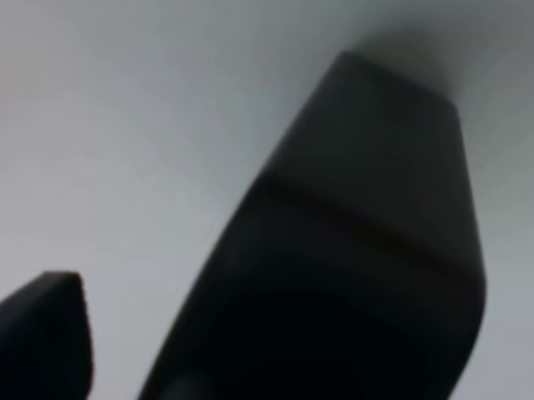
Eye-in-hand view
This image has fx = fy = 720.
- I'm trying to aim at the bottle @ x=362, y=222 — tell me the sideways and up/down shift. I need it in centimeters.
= 0.2 to the left, 2.6 up
